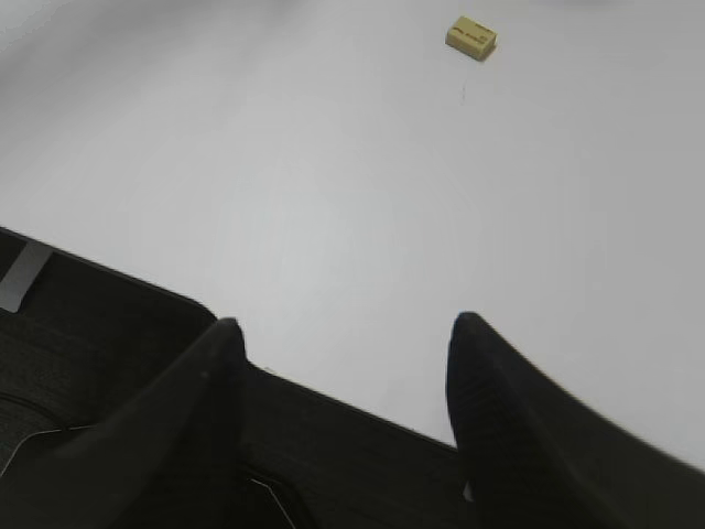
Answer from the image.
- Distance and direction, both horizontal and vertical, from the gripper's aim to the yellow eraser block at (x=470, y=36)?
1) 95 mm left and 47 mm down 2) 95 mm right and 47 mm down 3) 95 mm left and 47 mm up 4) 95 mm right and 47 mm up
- 4) 95 mm right and 47 mm up
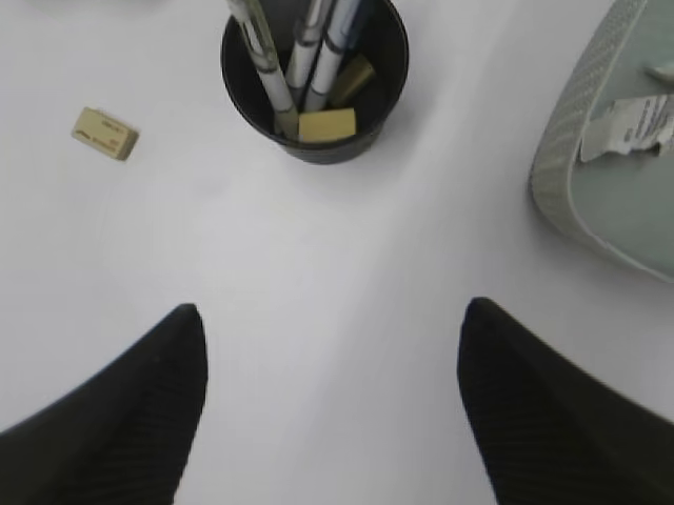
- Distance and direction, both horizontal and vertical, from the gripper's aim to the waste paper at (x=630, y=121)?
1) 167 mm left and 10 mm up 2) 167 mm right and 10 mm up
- 2) 167 mm right and 10 mm up
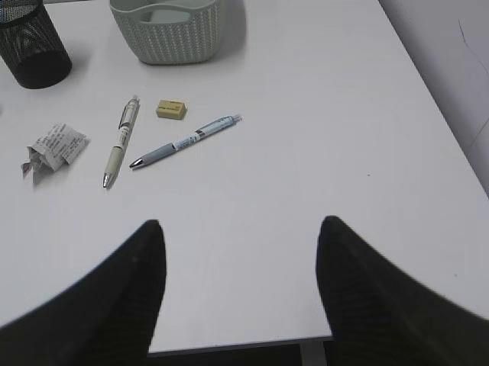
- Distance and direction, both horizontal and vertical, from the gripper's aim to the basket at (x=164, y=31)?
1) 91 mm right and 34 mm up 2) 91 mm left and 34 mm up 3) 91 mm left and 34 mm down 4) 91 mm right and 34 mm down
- 2) 91 mm left and 34 mm up
